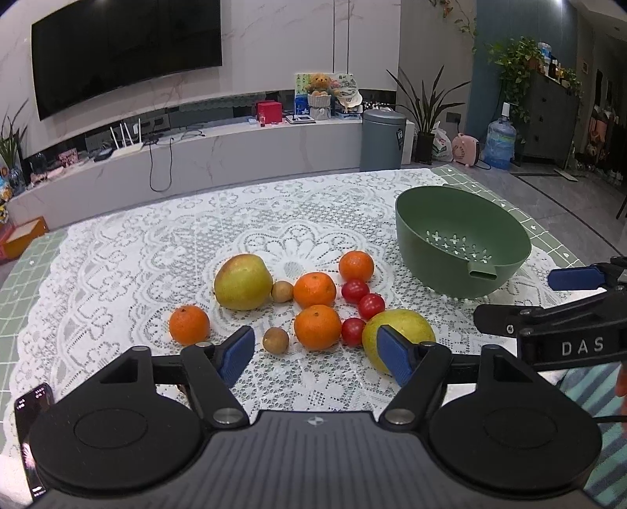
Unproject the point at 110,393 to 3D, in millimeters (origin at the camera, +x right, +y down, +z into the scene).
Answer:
(-56, 36, 59)

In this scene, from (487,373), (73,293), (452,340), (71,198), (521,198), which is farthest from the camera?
(521,198)

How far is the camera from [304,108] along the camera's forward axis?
1.669 m

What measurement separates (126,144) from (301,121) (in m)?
1.075

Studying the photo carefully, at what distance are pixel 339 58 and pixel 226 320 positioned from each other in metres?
1.869

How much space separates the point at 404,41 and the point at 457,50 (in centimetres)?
51.8

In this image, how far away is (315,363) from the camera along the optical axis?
0.908ft

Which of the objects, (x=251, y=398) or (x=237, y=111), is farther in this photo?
(x=237, y=111)

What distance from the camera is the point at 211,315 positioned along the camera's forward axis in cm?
32.3

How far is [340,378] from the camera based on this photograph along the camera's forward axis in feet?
0.866

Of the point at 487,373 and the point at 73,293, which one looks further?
the point at 73,293

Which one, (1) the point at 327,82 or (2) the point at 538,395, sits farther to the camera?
(1) the point at 327,82

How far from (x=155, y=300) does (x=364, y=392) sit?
0.902 ft

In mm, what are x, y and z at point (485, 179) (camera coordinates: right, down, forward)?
(1217, -588, 1774)

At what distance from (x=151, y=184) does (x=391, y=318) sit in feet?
5.273

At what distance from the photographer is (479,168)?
6.427 feet

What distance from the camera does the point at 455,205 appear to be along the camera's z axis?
0.423 metres

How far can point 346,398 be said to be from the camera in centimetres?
24.7

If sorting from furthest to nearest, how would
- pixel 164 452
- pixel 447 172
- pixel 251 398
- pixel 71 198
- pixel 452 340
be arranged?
1. pixel 71 198
2. pixel 447 172
3. pixel 452 340
4. pixel 251 398
5. pixel 164 452

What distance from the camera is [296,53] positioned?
1.458 metres

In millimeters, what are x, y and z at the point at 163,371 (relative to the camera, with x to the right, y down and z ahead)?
(-52, 38, 86)

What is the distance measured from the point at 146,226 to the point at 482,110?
2.694 metres

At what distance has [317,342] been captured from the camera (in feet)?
0.890
